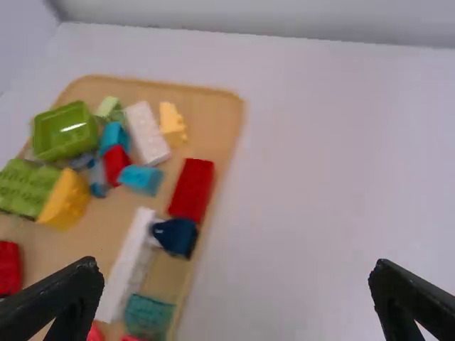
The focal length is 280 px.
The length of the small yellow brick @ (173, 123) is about 4.9 centimeters.
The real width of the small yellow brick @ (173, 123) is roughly 2.8 centimeters.
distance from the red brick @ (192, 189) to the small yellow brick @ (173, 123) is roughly 8.5 centimeters
